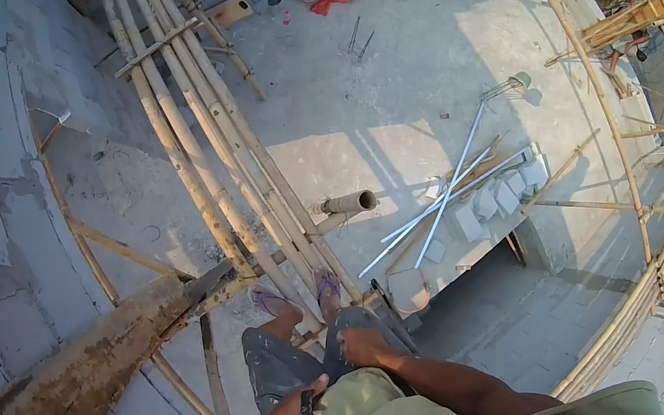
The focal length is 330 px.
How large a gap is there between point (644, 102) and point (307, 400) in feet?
22.12

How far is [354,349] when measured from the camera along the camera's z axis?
0.61m

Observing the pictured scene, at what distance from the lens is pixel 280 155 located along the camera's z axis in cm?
297.8

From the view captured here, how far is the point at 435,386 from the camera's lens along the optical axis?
430mm

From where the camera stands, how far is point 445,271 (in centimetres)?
312.5

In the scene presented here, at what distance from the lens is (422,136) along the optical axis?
3.07m

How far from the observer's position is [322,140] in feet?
9.31

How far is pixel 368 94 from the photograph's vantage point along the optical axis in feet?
10.03

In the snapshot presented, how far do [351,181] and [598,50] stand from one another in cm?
488.8

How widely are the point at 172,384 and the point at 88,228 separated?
1.921 feet

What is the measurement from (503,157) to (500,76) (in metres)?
1.08

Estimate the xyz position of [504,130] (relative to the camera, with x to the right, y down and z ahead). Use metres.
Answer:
(1.876, -0.883, 3.173)

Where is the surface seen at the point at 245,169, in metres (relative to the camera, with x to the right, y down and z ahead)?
(-0.358, -0.159, 1.321)

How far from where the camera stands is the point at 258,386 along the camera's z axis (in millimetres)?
642

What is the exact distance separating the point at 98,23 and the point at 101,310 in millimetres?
2266

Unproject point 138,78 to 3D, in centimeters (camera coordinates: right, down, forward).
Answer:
(-87.5, -59.1, 120.1)

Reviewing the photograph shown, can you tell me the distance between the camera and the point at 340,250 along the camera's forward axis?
2.94m
